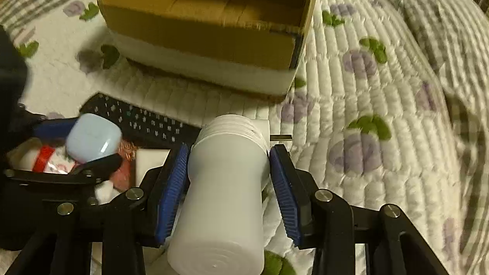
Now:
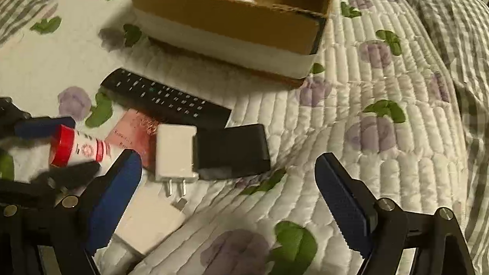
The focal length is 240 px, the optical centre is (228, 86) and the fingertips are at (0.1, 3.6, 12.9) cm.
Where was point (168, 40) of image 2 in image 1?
[144, 61]
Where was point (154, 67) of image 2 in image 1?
[132, 89]
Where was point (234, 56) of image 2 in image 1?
[212, 75]
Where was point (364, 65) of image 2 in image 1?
[348, 76]
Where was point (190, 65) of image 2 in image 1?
[169, 86]
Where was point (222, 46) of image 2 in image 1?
[199, 66]
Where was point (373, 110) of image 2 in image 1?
[357, 126]
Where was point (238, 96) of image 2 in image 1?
[217, 116]
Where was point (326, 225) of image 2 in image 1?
[307, 255]
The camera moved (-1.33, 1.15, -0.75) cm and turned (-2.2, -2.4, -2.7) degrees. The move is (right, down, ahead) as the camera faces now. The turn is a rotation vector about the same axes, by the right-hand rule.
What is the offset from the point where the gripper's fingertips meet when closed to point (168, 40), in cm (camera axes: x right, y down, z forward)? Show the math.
Same point in image 1: (144, 61)
Lens distortion: too large to triangulate
Depth by eye ≈ 28.3 cm
Right of the camera ≈ -7.4 cm
Down from the camera ≈ -5.6 cm
Offset = (right, down, depth) − fingertips = (-7.4, -5.6, 28.3) − (0.1, 3.6, 12.9) = (-7.5, -9.2, 15.4) cm
Between the fingers? no
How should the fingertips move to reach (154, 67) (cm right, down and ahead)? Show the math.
Same point in image 1: (132, 89)
Lens distortion: too large to triangulate
Depth by eye ≈ 29.2 cm
Right of the camera ≈ -9.4 cm
Down from the camera ≈ -2.5 cm
Offset = (right, down, depth) − fingertips = (-9.4, -2.5, 29.2) − (0.1, 3.6, 12.9) = (-9.5, -6.1, 16.3) cm
Between the fingers? no
